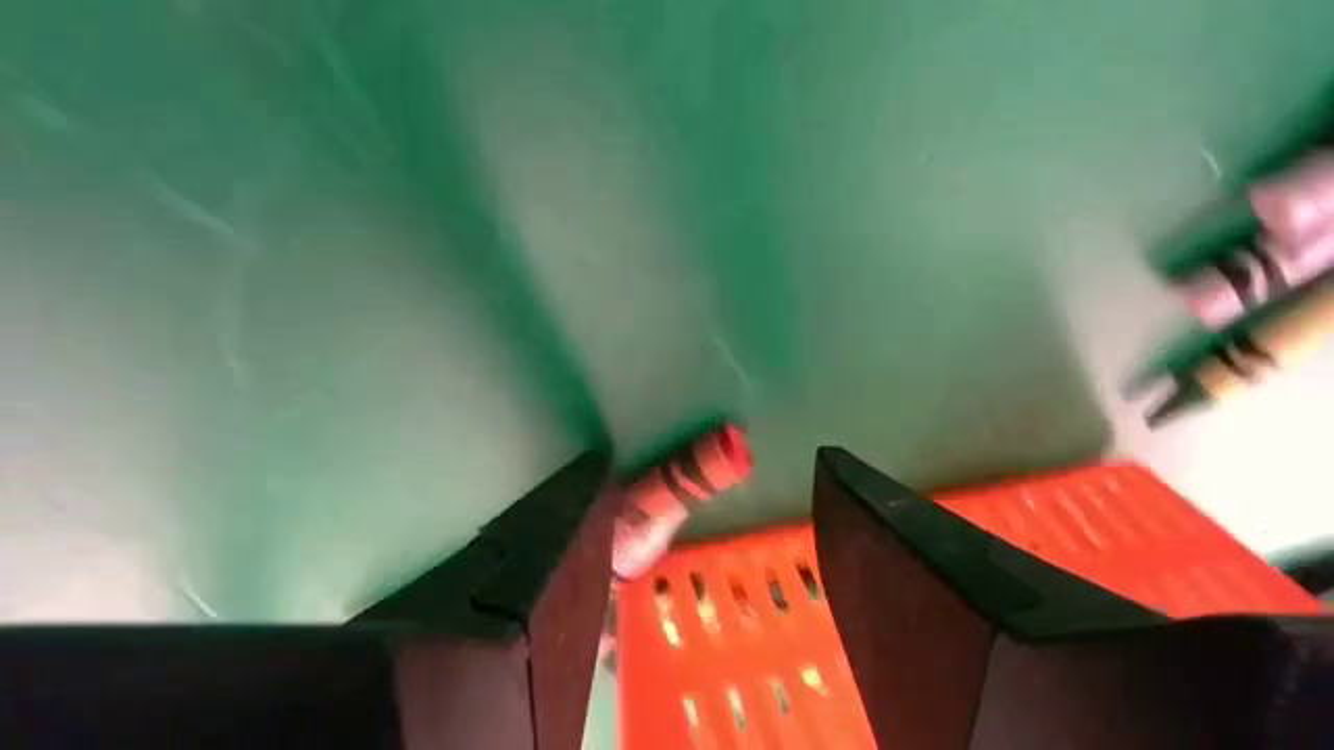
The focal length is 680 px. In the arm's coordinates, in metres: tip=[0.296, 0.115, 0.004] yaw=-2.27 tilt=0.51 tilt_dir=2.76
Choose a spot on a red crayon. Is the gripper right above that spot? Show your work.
Red crayon: pixel (688, 469)
Going straight down, the gripper lands at: (720, 469)
Offset right in the picture ≈ -0.005 m
Offset up in the picture ≈ 0.000 m
Picture right, in the arm's axes = (cos(yaw), sin(yaw)) = (cos(-2.27), sin(-2.27)) = (-0.644, -0.765)
Picture up, in the arm's axes = (-sin(yaw), cos(yaw)) = (0.765, -0.644)
Move = offset right × picture right + offset up × picture up = -0.005 × (-0.644, -0.765) + 0.000 × (0.765, -0.644) = (0.003, 0.004) m
New position = tip + move = (0.296, 0.115) + (0.003, 0.004) = (0.299, 0.119) m
Length of the move = √(0.003² + 0.004²) = 0.005 m
Lined up (within 0.02 m)? 0.005 < 0.02, so yes
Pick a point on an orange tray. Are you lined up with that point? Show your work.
Orange tray: pixel (1057, 521)
Going straight down, the gripper lands at: (720, 469)
Offset right in the picture ≈ 0.076 m
Offset up in the picture ≈ -0.035 m
Picture right, in the arm's axes = (cos(yaw), sin(yaw)) = (cos(-2.27), sin(-2.27)) = (-0.644, -0.765)
Picture up, in the arm's axes = (-sin(yaw), cos(yaw)) = (0.765, -0.644)
Move = offset right × picture right + offset up × picture up = 0.076 × (-0.644, -0.765) + (-0.035) × (0.765, -0.644) = (-0.076, -0.036) m
New position = tip + move = (0.296, 0.115) + (-0.076, -0.036) = (0.220, 0.079) m
Length of the move = √((-0.076)² + (-0.036)²) = 0.084 m
Lined up (within 0.02 m)? 0.084 ≥ 0.02, so no
